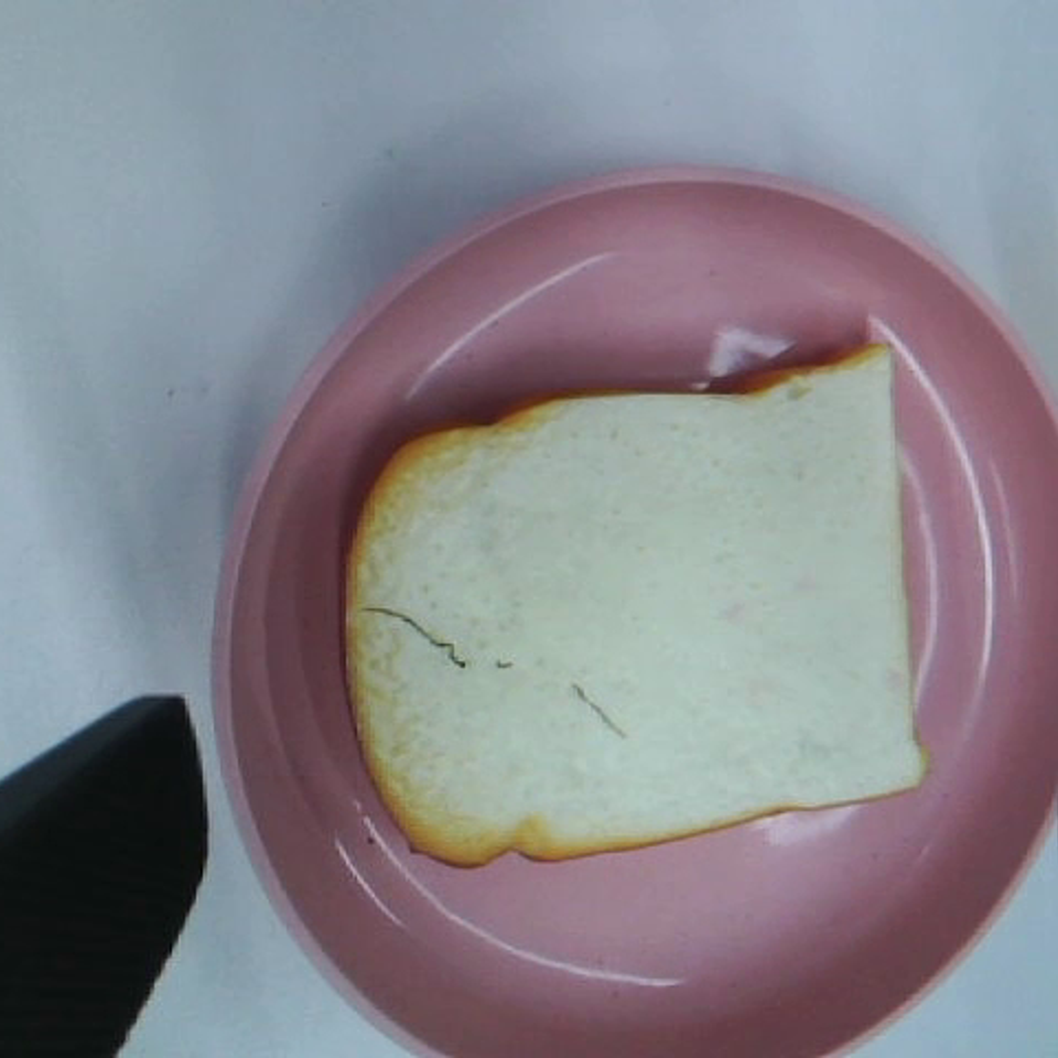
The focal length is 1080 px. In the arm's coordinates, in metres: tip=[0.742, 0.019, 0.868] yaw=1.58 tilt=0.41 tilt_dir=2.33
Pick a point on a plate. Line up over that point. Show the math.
Plate: at (779, 935)
Spot straight below the gripper: (460, 585)
Offset right in the image ≈ 0.082 m
Offset up in the image ≈ -0.094 m
Image right, in the arm's axes = (cos(yaw), sin(yaw)) = (cos(1.58), sin(1.58)) = (-0.009, 1.000)
Image up, in the arm's axes = (-sin(yaw), cos(yaw)) = (-1.000, -0.009)
Move = offset right × image right + offset up × image up = 0.082 × (-0.009, 1.000) + (-0.094) × (-1.000, -0.009) = (0.093, 0.083) m
Target = tip + move = (0.742, 0.019) + (0.093, 0.083) = (0.835, 0.102) m
Length of the move = √(0.093² + 0.083²) = 0.125 m
Lined up to begin with (within 0.02 m)? 0.125 ≥ 0.02, so no
